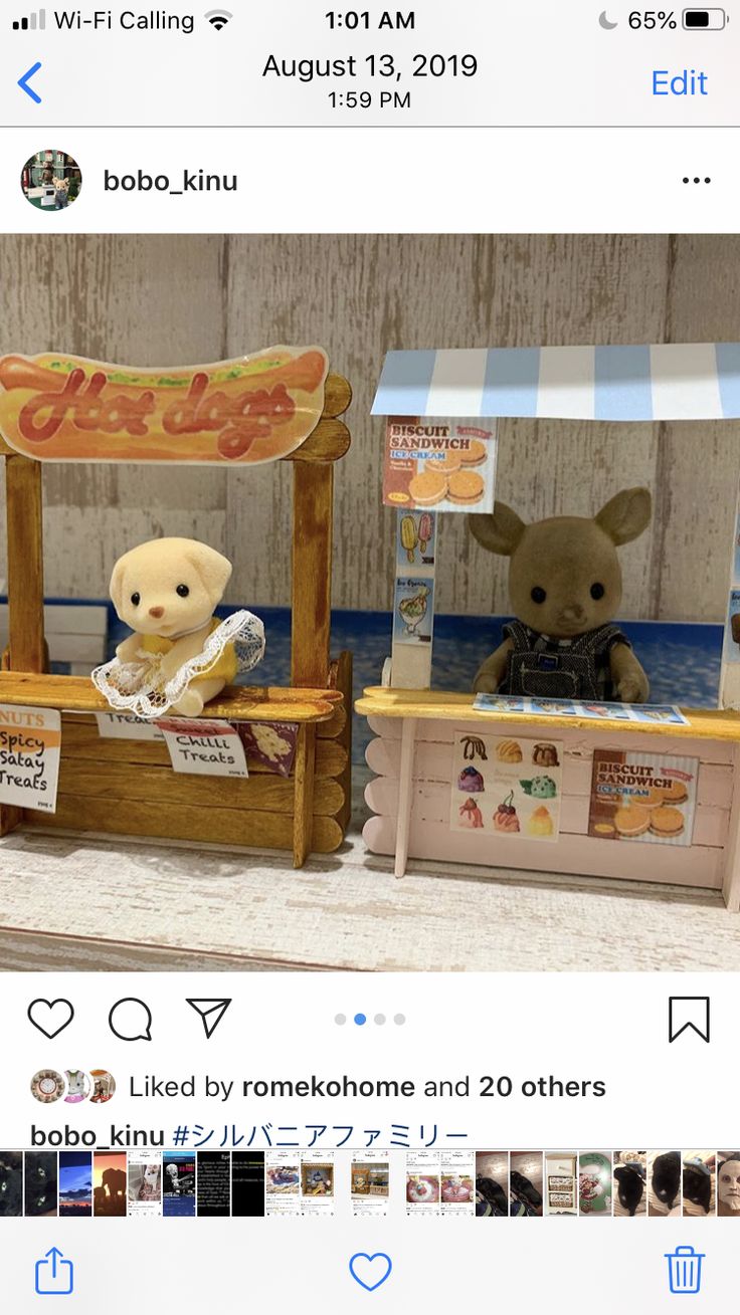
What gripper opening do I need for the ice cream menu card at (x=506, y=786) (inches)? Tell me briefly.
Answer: Best guess: 0.9in.
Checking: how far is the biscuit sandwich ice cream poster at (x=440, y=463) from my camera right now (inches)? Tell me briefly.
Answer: Approximately 10.2in.
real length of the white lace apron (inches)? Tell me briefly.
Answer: around 1.6in
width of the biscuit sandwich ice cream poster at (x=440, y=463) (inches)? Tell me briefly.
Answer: 0.9in wide.
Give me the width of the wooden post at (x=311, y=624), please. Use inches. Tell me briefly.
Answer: 0.4in wide.
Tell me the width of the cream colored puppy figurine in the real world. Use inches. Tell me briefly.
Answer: About 1.3in, judging by the image.
